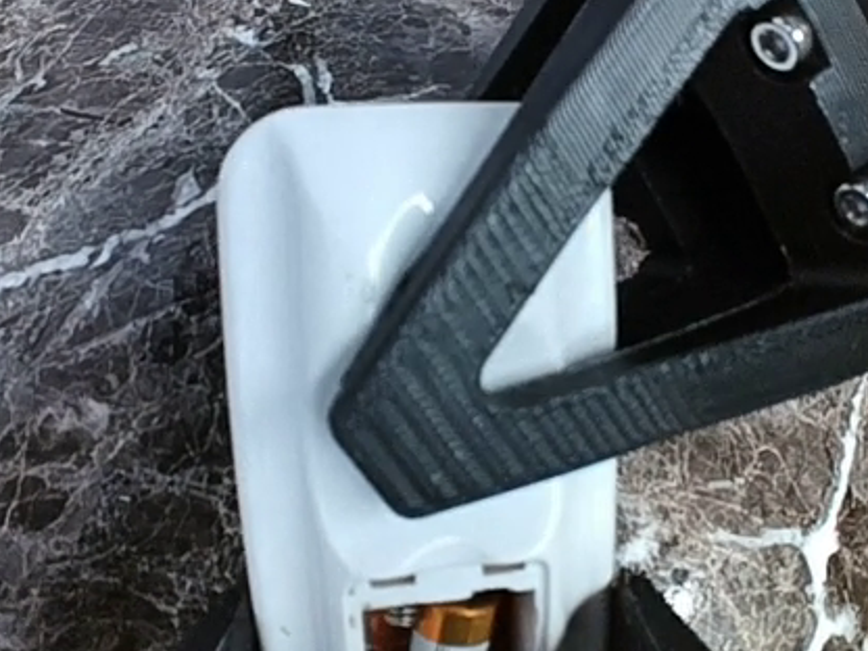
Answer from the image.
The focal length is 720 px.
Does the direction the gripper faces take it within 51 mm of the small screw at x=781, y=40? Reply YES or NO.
NO
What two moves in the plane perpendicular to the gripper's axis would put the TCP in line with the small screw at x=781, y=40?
Right 36 mm, up 78 mm
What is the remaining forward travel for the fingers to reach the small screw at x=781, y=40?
Around 8 mm
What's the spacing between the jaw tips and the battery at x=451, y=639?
Around 10 mm
